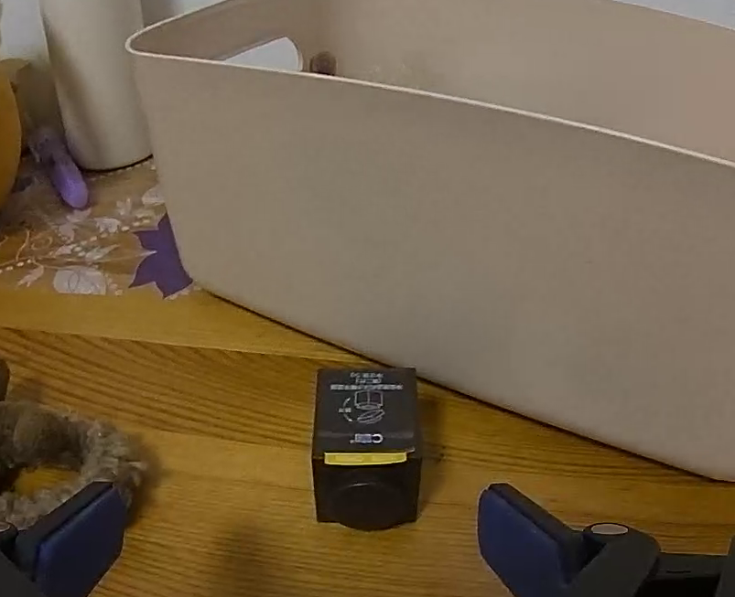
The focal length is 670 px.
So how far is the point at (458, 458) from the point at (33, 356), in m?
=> It's about 0.187 metres.
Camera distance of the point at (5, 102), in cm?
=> Roughly 33.6 centimetres from the viewpoint.
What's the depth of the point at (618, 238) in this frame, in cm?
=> Close to 17.4 centimetres.
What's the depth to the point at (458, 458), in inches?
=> Maybe 9.1 inches.
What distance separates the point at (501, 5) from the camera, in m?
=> That's 0.346 metres.
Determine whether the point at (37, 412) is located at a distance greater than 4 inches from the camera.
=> Yes
